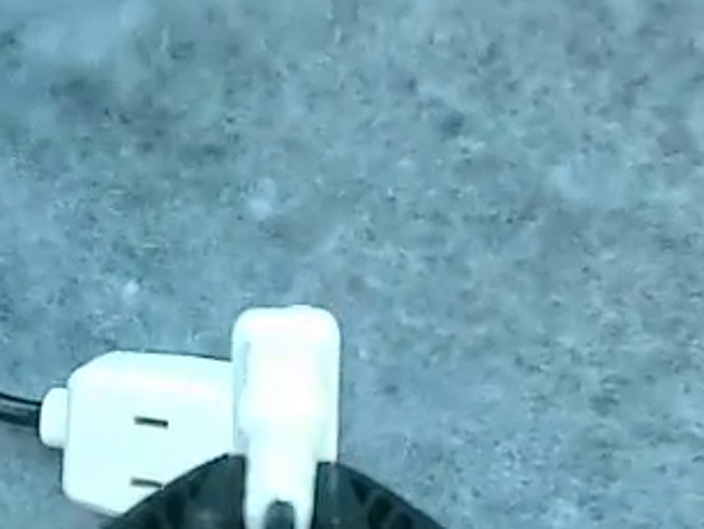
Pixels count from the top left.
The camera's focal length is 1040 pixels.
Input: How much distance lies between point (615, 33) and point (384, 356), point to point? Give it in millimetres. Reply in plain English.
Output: Point (615, 33) and point (384, 356) sit about 72 millimetres from each other.
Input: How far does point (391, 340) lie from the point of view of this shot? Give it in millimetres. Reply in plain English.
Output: Looking through the camera, point (391, 340) is about 198 millimetres away.
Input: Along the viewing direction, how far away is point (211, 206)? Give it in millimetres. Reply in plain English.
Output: Along the camera's viewing axis, point (211, 206) is 200 millimetres out.
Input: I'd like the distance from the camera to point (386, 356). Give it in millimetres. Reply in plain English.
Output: The camera sees point (386, 356) at a depth of 199 millimetres.
